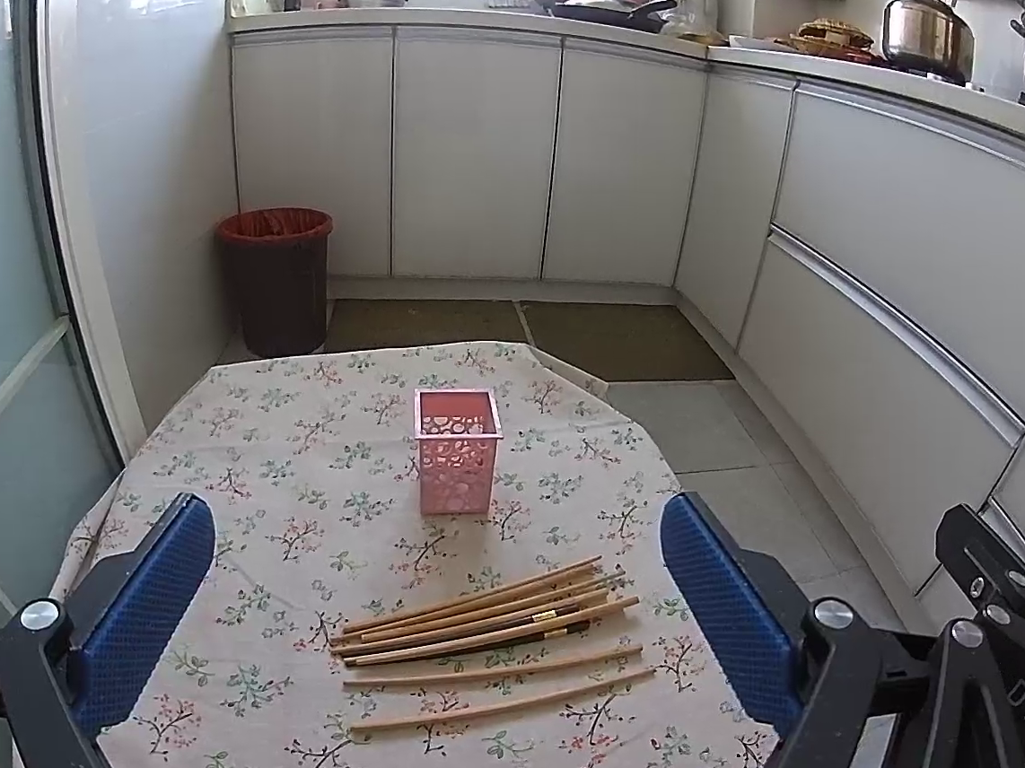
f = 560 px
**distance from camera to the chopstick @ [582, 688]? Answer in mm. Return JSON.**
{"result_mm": 356}

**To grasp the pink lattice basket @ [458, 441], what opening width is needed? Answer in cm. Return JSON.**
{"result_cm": 7}

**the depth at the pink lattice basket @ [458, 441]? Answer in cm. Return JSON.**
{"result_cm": 48}

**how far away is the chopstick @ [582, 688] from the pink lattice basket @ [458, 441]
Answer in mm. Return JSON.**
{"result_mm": 236}

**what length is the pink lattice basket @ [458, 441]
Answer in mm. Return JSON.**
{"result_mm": 120}

